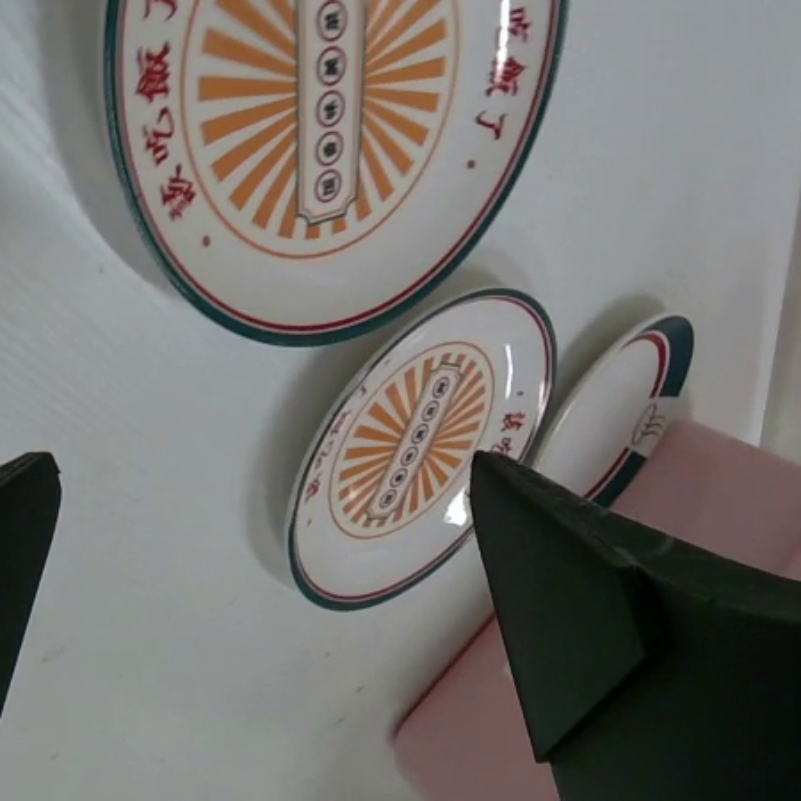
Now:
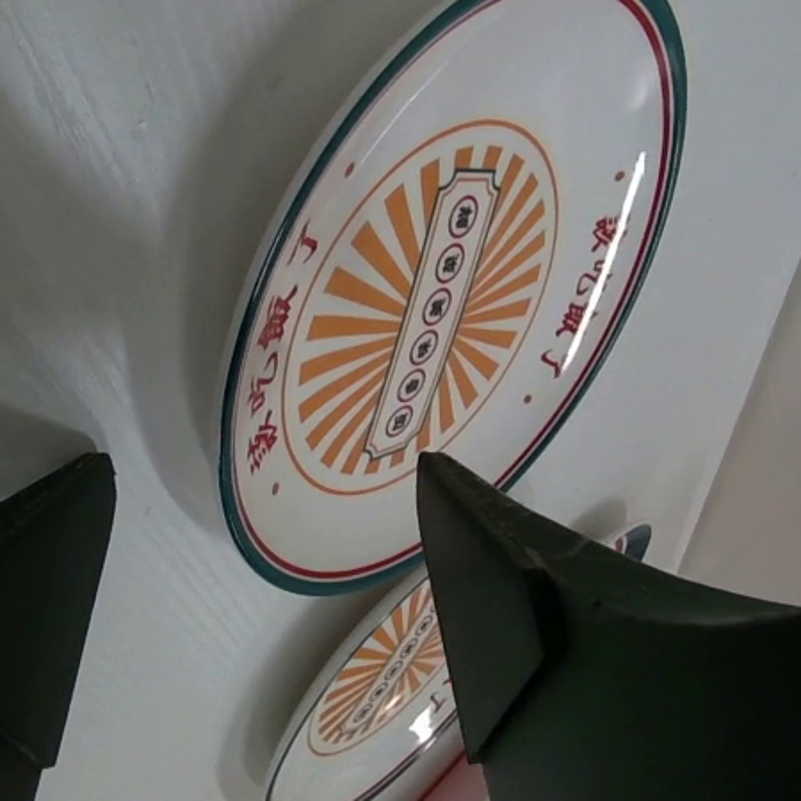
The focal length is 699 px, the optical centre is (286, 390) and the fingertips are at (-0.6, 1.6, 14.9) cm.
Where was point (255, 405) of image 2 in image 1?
[157, 155]
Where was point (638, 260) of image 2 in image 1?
[552, 3]
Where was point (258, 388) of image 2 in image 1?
[157, 140]
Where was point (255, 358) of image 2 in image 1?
[141, 109]
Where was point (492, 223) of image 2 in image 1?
out of view
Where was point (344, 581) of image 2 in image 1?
[317, 333]
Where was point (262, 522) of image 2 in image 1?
[201, 271]
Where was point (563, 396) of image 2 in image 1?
[508, 156]
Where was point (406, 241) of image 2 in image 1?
out of view
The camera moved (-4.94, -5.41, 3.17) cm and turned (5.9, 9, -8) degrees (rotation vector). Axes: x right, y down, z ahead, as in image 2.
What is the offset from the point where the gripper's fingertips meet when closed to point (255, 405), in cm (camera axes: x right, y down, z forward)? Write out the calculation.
Match in image 1: (157, 155)
Lens distortion: small
Corrected for the turn = (157, 155) rotated by (-5.9, -9, 8) degrees = (75, 202)
Disparity in y = 202 - 405 = -203 px
Pixels from centre = 202 - 390 = -188 px
Depth = (focal length * move down - pixels from centre * move ahead) / disparity = (699 * (-5.41) - (-188) * 3.17) / (-203) = (-3781.59 - (-595.96)) / (-203) = -3185.63 / (-203) = 15.7 cm
Right of the camera = (x - centre x) * depth / focal length = (255 - 286) * 15.7 / 699 = -0.7 cm
Down from the camera = (y - centre y) * depth / focal length = (405 - 390) * 15.7 / 699 = 0.3 cm
Offset = (right, down, depth) - fingertips = (-0.7, 0.3, 15.7) - (-0.6, 1.6, 14.9) = (-0.1, -1.3, 0.8) cm
Would the fingertips close on that exact spot? maybe
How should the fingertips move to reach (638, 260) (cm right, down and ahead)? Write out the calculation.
Match in image 1: (552, 3)
Lens distortion: small
Corrected for the turn = (552, 3) rotated by (-5.9, -9, 8) degrees = (465, 137)
Disparity in x = 465 - 638 = -173 px
Pixels from centre = 465 - 286 = 179 px
Depth = (focal length * move right - pixels from centre * move ahead) / disparity = (699 * (-4.94) - 179 * 3.17) / (-173) = (-3453.06 - 567.43) / (-173) = -4020.49 / (-173) = 23.2 cm
Right of the camera = (x - centre x) * depth / focal length = (638 - 286) * 23.2 / 699 = 11.7 cm
Down from the camera = (y - centre y) * depth / focal length = (260 - 390) * 23.2 / 699 = -4.3 cm
Offset = (right, down, depth) - fingertips = (11.7, -4.3, 23.2) - (-0.6, 1.6, 14.9) = (12.3, -5.9, 8.3) cm
Would the fingertips close on that exact spot? no
